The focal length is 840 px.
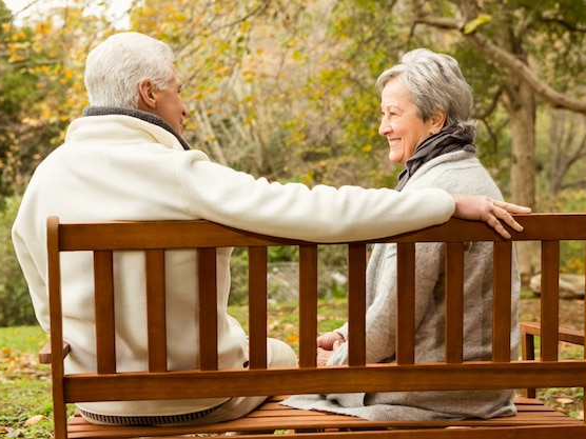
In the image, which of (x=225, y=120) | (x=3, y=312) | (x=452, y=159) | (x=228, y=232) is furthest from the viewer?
(x=225, y=120)

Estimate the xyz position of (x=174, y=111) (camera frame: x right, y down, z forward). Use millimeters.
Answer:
(-386, -353, 2750)

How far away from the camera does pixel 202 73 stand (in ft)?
30.4

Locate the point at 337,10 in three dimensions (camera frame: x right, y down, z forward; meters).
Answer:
(0.63, -2.94, 11.82)

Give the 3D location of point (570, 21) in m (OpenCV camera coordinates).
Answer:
(3.92, -2.80, 11.87)

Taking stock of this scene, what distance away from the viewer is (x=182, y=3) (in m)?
9.88

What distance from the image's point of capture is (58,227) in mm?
2269

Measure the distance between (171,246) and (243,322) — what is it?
726 cm

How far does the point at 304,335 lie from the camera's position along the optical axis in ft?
7.98

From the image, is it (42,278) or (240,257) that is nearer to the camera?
(42,278)

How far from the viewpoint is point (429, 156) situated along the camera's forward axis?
2.93 meters

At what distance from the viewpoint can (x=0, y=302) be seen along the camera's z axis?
12.6m

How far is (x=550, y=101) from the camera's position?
9.50 metres

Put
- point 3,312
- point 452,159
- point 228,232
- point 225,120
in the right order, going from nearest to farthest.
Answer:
1. point 228,232
2. point 452,159
3. point 3,312
4. point 225,120

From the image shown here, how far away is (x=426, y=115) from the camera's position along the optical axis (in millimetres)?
3031

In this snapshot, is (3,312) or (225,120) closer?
(3,312)

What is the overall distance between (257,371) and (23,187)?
15.1 metres

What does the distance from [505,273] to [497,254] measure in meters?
0.06

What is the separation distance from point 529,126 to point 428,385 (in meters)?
11.5

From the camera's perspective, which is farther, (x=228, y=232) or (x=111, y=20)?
(x=111, y=20)

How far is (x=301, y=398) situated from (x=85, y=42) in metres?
8.25

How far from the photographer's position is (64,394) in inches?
93.0

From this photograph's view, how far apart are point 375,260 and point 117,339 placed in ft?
2.93
